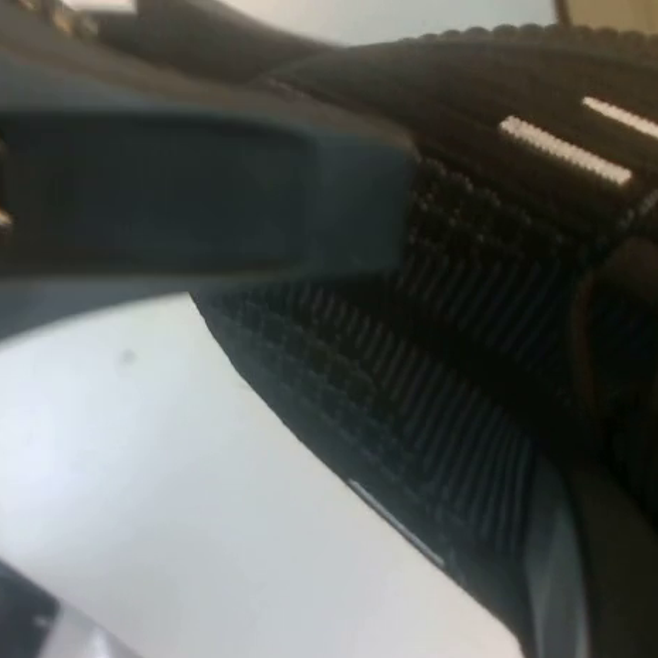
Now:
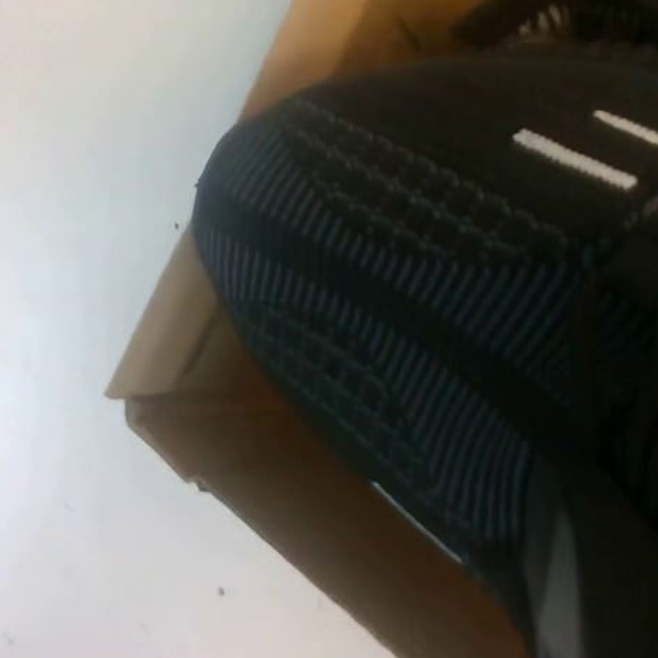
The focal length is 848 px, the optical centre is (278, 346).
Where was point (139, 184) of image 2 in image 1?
out of view
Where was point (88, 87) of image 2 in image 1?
out of view
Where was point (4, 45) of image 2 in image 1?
out of view
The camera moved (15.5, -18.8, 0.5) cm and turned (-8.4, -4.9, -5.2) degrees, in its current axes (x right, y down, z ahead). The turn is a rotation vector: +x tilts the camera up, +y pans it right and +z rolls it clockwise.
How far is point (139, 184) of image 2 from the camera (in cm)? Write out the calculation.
Same point in image 1: out of view, so can't triangulate
Depth ≈ 40.3 cm
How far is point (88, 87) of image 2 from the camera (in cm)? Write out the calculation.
Same point in image 1: out of view, so can't triangulate
Depth ≈ 42.4 cm
